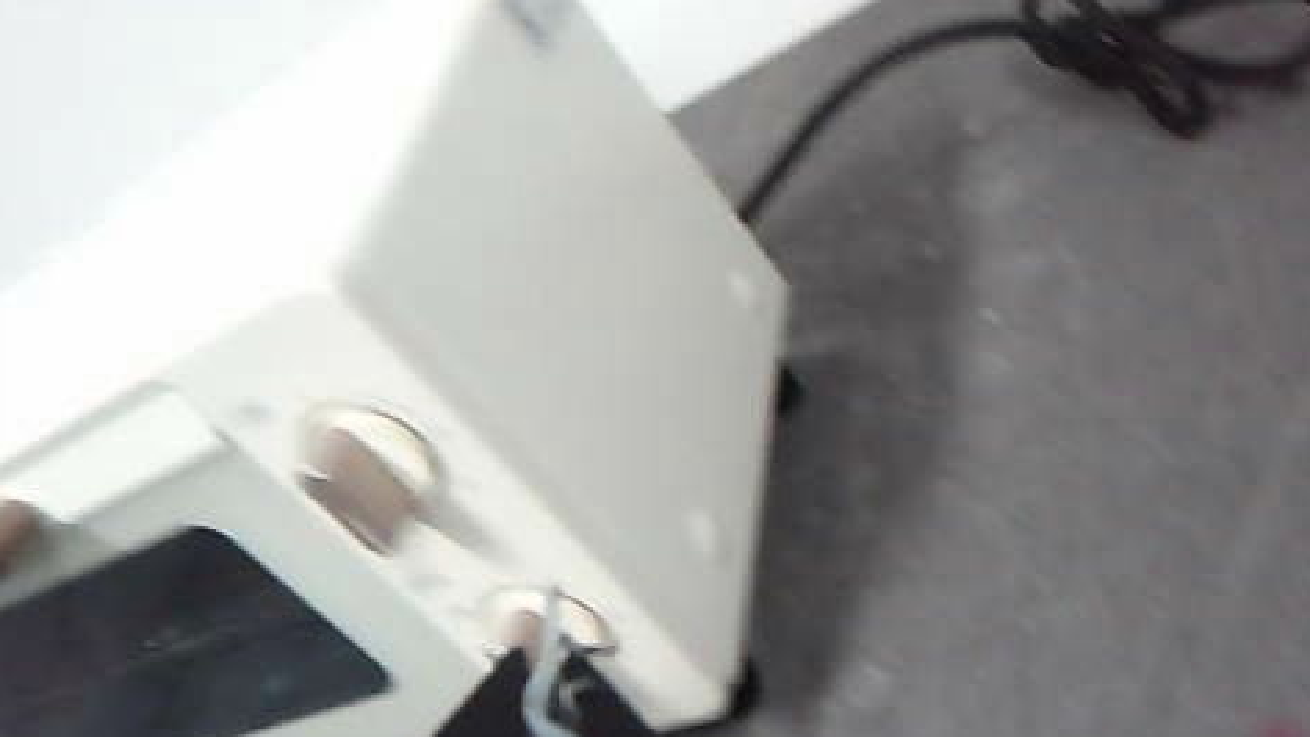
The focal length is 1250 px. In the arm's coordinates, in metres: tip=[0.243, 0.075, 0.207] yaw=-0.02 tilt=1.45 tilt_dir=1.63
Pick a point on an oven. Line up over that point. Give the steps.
Oven: at (474, 306)
Where the gripper would land: below the picture
Gap right in the picture ≈ -0.039 m
Gap up in the picture ≈ 0.196 m
Picture right, in the arm's axes = (cos(yaw), sin(yaw)) = (cos(-0.02), sin(-0.02)) = (1.000, -0.020)
Picture up, in the arm's axes = (-sin(yaw), cos(yaw)) = (0.020, 1.000)
Move = gap right × picture right + gap up × picture up = -0.039 × (1.000, -0.020) + 0.196 × (0.020, 1.000) = (-0.035, 0.197) m
Target = tip + move = (0.243, 0.075) + (-0.035, 0.197) = (0.208, 0.272) m
Distance to move = √((-0.035)² + 0.197²) = 0.200 m
Lined up before the move (within 0.02 m)? 0.200 ≥ 0.02, so no
